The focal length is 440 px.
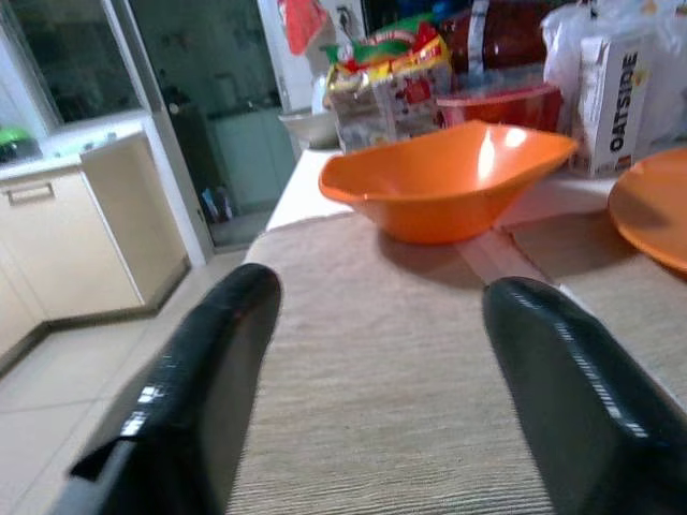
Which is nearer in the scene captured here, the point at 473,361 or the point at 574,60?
the point at 473,361

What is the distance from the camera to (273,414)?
0.202 m

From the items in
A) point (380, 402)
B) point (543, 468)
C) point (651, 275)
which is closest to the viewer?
point (543, 468)

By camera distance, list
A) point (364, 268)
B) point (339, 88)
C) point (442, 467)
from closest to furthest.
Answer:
point (442, 467) → point (364, 268) → point (339, 88)

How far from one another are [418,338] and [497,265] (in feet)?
0.296

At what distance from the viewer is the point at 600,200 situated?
1.162 ft

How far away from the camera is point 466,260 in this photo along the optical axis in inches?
12.03

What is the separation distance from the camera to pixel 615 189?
32.7cm

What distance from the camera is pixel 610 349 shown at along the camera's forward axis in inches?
2.67

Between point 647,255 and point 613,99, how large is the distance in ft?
0.581

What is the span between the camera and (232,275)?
99 mm

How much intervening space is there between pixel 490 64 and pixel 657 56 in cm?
17.8

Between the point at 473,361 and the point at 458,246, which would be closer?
the point at 473,361

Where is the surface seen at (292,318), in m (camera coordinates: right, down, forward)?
(-0.035, 0.039, 0.277)

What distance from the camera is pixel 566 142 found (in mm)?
315

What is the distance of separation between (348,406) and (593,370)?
148 millimetres

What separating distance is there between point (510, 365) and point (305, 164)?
2.006 ft

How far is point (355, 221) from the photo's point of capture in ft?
1.352

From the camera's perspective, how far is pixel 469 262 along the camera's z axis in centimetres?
30.1

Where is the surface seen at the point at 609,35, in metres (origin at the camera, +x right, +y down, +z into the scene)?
(0.213, -0.181, 0.356)

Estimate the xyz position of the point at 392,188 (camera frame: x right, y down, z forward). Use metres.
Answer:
(0.041, -0.064, 0.409)

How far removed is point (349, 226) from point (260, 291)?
0.309m

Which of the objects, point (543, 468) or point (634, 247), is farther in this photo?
point (634, 247)
